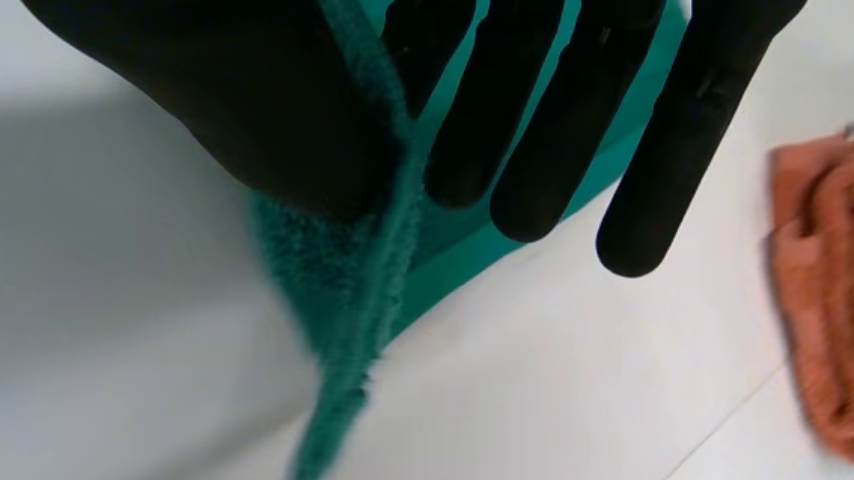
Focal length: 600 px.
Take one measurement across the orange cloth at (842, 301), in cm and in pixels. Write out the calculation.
True size ≈ 20.9 cm
Edge pixels: (834, 450), (852, 140)
Apparent size = sqrt((852 - 834)^2 + (450 - 140)^2) = 311 px
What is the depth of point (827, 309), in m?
0.35
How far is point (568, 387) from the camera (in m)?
0.27
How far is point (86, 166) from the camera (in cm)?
17.7
